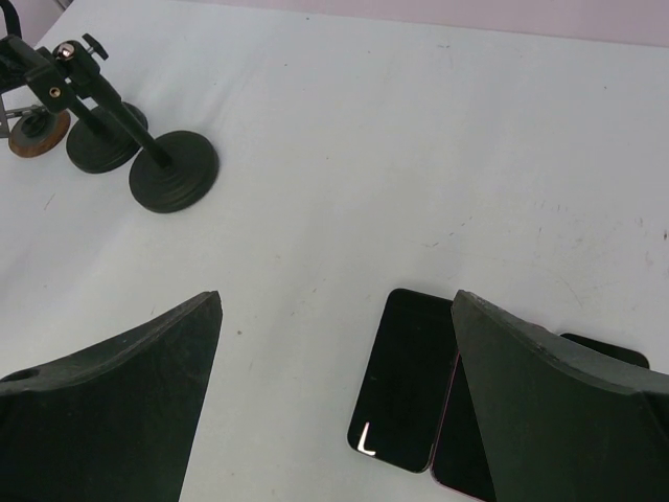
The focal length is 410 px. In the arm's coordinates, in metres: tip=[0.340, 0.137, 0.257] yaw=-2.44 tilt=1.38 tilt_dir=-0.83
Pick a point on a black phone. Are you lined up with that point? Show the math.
Black phone: pixel (395, 418)
Spot straight below the gripper: (389, 397)
Gap right in the image ≈ 0.004 m
Gap up in the image ≈ -0.018 m
Image right, in the arm's axes = (cos(yaw), sin(yaw)) = (cos(-2.44), sin(-2.44)) = (-0.764, -0.645)
Image up, in the arm's axes = (-sin(yaw), cos(yaw)) = (0.645, -0.764)
Move = gap right * image right + gap up * image up = 0.004 * (-0.764, -0.645) + (-0.018) * (0.645, -0.764) = (-0.015, 0.011) m
Goal = tip + move = (0.340, 0.137) + (-0.015, 0.011) = (0.325, 0.148) m
Distance to move = sqrt((-0.015)^2 + 0.011^2) = 0.019 m
Lined up (within 0.02 m)? 0.019 < 0.02, so yes
